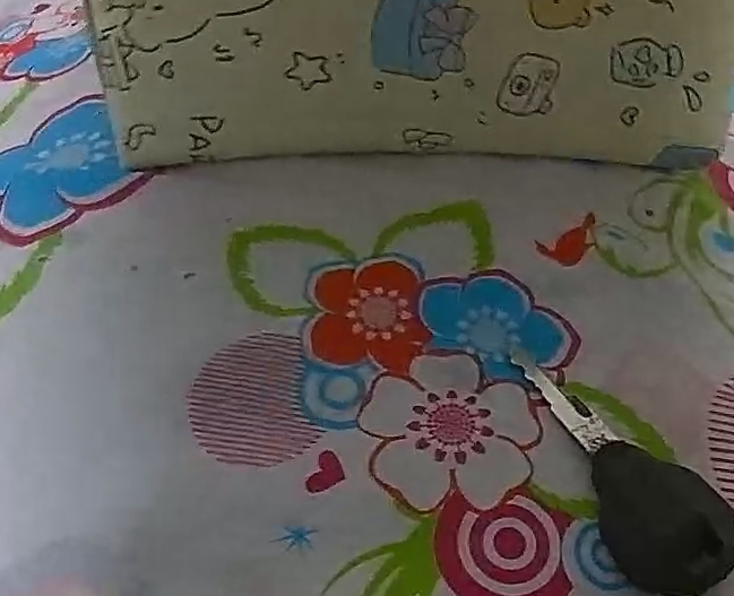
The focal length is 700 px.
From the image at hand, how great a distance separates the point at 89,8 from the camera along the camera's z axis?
0.604ft

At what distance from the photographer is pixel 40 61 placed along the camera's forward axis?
313 millimetres

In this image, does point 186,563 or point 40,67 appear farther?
point 40,67

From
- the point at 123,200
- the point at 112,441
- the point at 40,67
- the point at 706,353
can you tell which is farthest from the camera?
the point at 40,67

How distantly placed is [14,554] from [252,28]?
0.499ft

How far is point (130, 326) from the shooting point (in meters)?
0.17

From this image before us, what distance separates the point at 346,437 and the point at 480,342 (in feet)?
0.14

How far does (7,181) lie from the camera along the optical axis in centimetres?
23.2

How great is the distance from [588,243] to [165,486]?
0.14 metres

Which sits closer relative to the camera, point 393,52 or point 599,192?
point 393,52

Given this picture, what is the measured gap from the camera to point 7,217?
0.22 meters

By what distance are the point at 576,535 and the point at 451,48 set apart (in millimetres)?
141

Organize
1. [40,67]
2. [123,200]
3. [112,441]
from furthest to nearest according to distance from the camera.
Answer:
[40,67] → [123,200] → [112,441]

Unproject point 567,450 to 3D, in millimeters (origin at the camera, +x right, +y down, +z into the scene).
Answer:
(45, 33, 147)

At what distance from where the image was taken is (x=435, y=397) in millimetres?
158

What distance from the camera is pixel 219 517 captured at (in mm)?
135

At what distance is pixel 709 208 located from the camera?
220mm

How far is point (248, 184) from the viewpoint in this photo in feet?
0.71

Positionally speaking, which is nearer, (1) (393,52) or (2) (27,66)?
(1) (393,52)

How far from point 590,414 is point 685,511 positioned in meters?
0.03

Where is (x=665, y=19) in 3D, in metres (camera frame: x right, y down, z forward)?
(0.087, -0.091, 0.188)

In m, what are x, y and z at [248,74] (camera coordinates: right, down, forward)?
(-0.035, -0.070, 0.202)

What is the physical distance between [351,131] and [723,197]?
13.0 cm
